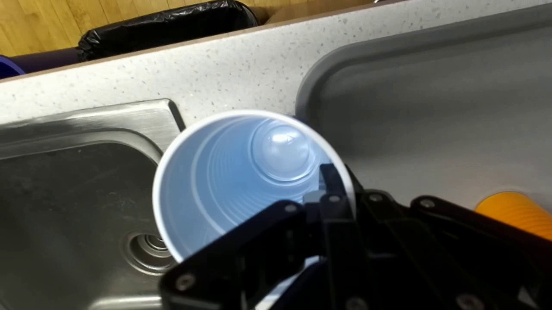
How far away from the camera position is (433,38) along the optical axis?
0.25m

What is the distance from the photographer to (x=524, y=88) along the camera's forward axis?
0.27 meters

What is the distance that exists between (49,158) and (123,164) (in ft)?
0.40

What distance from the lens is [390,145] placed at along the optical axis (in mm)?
304

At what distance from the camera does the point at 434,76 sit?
0.27 metres

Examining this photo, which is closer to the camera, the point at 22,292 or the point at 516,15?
the point at 516,15

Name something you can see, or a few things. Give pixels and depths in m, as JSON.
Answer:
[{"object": "sink", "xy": [77, 206], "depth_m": 0.553}, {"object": "blue cup", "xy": [203, 180], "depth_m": 0.198}, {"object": "tray", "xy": [431, 107], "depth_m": 0.284}]

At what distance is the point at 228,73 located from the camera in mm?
286

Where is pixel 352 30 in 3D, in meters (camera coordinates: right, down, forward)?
(0.061, -0.100, 0.260)

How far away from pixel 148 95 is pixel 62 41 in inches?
44.62

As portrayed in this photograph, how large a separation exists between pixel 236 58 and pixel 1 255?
21.09 inches

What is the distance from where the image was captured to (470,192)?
0.32 metres

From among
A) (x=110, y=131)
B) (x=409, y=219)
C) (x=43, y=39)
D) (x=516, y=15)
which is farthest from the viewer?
(x=43, y=39)

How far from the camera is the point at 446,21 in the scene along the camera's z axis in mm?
250

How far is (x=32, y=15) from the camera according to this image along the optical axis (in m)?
1.12

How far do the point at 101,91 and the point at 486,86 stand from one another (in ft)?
1.16

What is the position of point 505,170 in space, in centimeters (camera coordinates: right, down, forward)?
(22.1, 1.9, 30.8)

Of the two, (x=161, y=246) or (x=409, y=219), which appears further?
(x=161, y=246)
